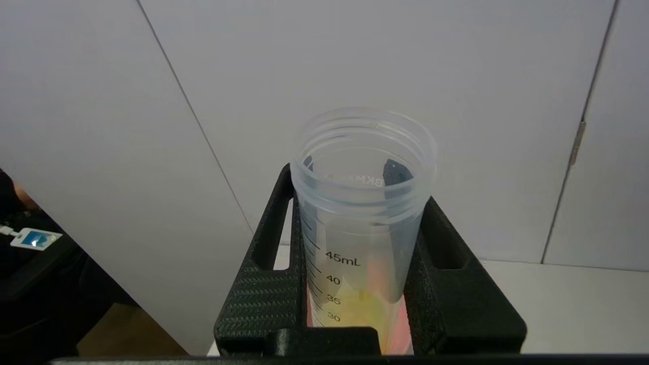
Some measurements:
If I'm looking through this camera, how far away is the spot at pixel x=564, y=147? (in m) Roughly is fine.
0.30

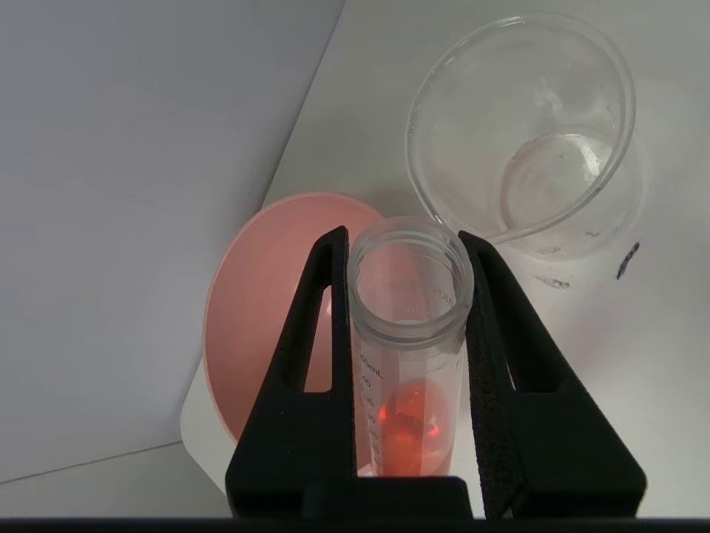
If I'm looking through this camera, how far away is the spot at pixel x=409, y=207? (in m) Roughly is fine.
0.31

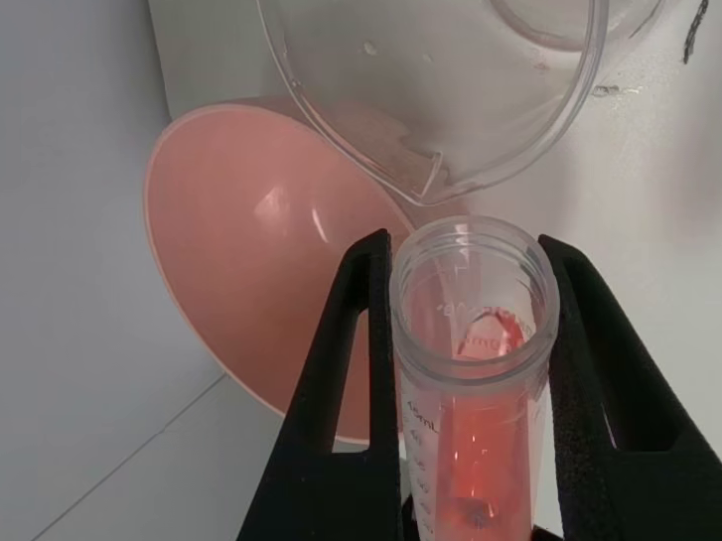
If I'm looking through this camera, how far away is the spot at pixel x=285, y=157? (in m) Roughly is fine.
0.29

